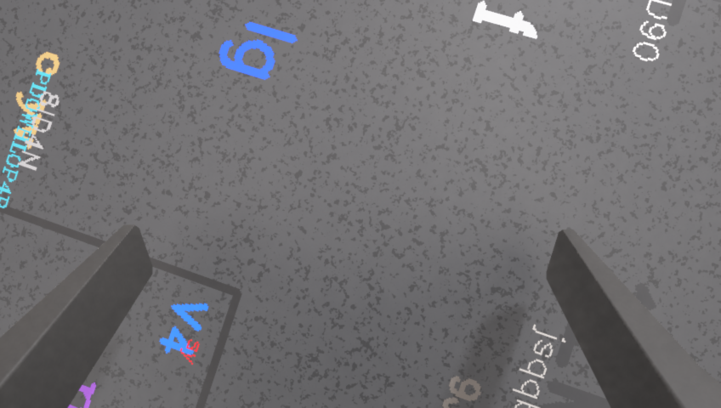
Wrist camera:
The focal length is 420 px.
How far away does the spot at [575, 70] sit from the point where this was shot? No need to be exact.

11 centimetres

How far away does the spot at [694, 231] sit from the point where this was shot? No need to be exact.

11 centimetres

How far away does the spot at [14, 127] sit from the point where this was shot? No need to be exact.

13 centimetres

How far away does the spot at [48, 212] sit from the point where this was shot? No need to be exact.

12 centimetres

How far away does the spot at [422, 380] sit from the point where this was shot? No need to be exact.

11 centimetres

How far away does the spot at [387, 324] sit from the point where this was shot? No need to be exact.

12 centimetres

